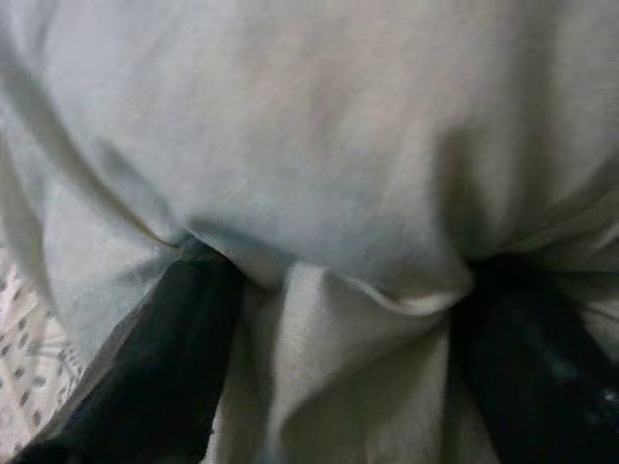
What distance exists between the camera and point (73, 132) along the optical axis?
0.271ft

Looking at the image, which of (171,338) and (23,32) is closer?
(171,338)

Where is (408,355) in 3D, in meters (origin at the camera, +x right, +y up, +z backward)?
(0.018, -0.024, -0.073)

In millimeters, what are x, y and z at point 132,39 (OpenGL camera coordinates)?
(-30, 31, -65)

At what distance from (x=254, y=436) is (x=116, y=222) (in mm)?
57

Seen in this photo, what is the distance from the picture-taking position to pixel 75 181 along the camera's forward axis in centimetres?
9.2

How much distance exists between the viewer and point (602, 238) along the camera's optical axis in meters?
0.064

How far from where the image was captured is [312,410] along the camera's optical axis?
2.83 inches

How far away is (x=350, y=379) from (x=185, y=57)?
0.203 ft

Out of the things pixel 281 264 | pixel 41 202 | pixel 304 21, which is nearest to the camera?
pixel 304 21

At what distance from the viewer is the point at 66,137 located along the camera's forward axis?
0.282 ft

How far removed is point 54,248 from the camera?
0.363ft

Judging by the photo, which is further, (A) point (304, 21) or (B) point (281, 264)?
(B) point (281, 264)

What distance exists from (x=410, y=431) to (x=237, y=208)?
52mm

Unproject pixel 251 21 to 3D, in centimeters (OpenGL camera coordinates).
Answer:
(-0.9, 2.9, -5.6)

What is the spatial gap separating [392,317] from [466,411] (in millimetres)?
27

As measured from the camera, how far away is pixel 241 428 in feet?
0.255

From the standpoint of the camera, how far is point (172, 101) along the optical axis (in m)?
0.063

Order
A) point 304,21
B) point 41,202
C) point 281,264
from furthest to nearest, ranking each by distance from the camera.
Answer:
point 41,202, point 281,264, point 304,21

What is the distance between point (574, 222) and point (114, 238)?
95 mm

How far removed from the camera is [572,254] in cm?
6.9

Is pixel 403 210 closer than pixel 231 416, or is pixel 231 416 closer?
pixel 403 210

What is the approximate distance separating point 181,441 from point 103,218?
0.056 metres
